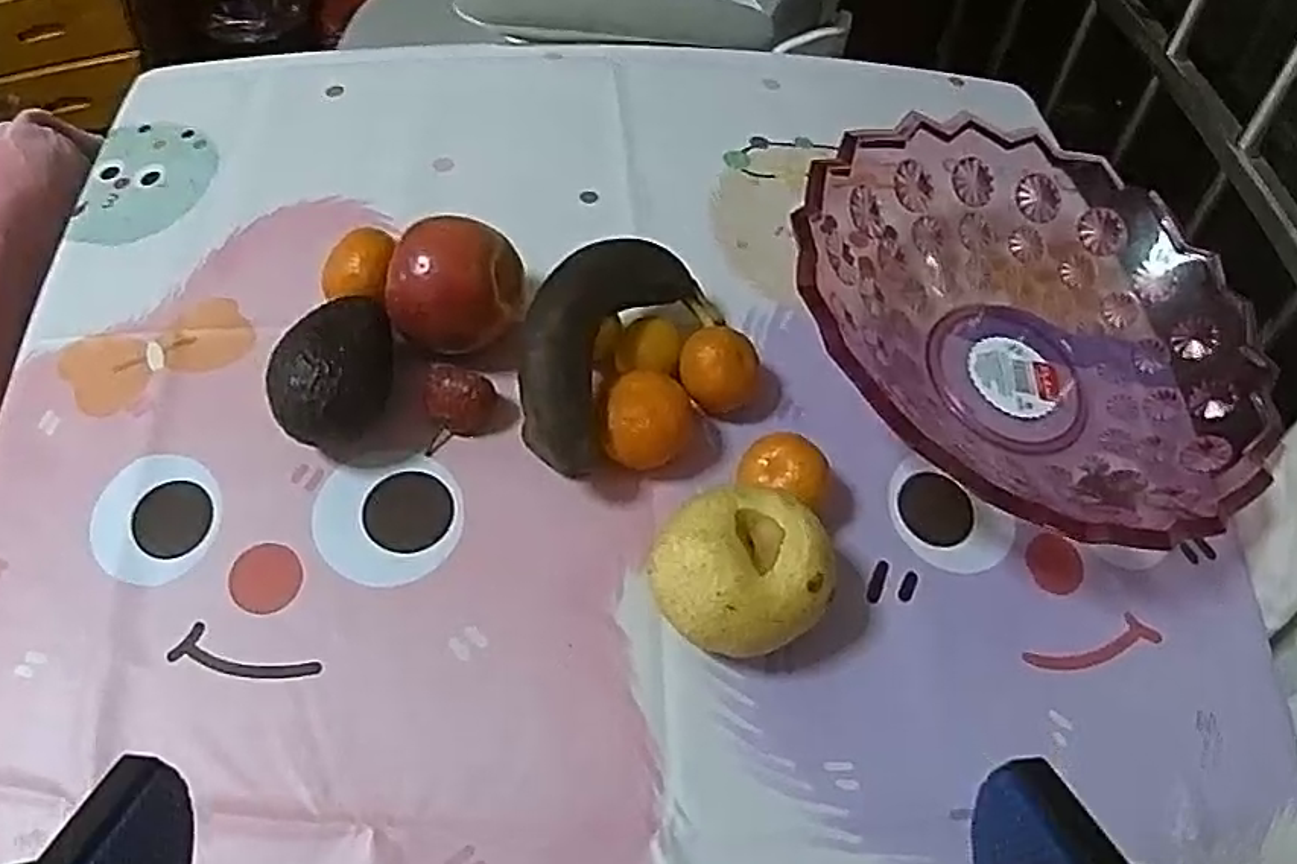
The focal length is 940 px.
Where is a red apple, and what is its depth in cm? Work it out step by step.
Pixel: (453, 291)
Edge pixels: (442, 353), (468, 220)
Apparent span = sqrt((468 - 442)^2 + (353 - 220)^2) = 136 px
Physical span ≈ 6.3 cm
Depth = focal length * physical span / apparent span = 940 * 6.3 / 136 = 43.5 cm
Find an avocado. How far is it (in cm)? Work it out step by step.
Pixel: (327, 381)
Edge pixels: (266, 372), (393, 372)
Apparent span = 393 - 266 = 127 px
Physical span ≈ 5.6 cm
Depth = focal length * physical span / apparent span = 940 * 5.6 / 127 = 41.4 cm
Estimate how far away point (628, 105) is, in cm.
56.3
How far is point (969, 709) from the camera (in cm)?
37.3
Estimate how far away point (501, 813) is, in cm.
35.0
